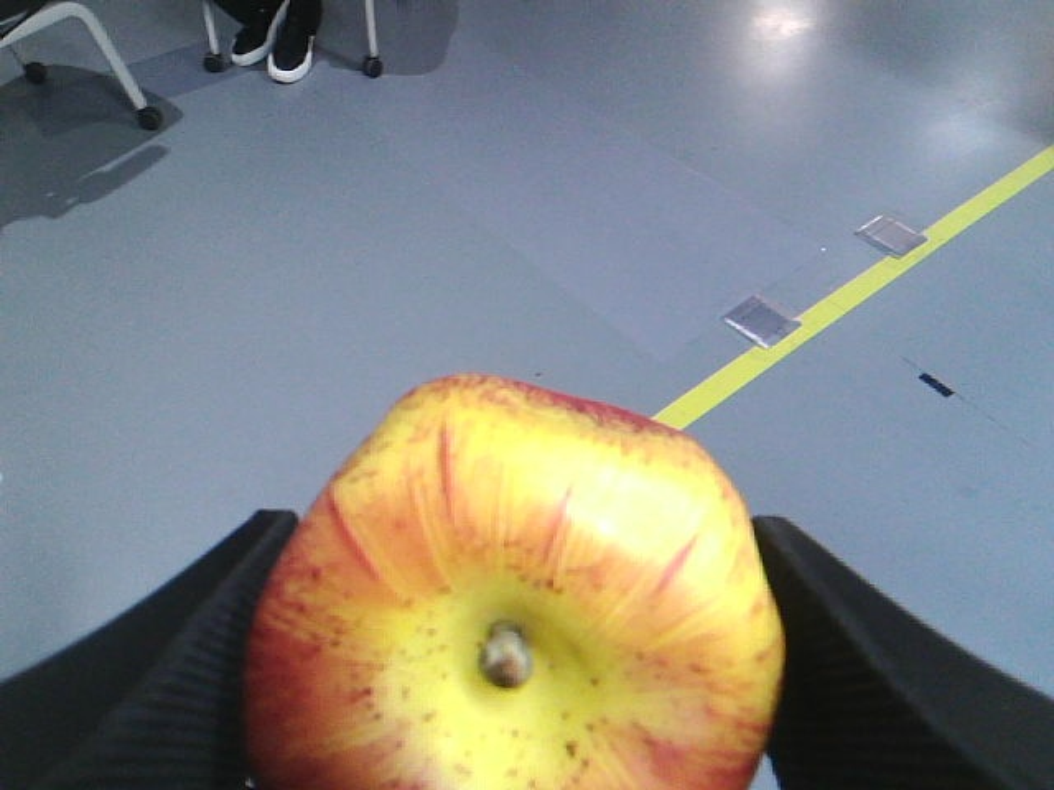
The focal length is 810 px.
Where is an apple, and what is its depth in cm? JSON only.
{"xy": [521, 599], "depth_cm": 9.9}
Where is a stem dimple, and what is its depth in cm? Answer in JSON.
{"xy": [506, 665], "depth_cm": 9.8}
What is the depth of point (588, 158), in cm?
207.5
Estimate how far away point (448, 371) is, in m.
1.56
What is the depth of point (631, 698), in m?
0.10
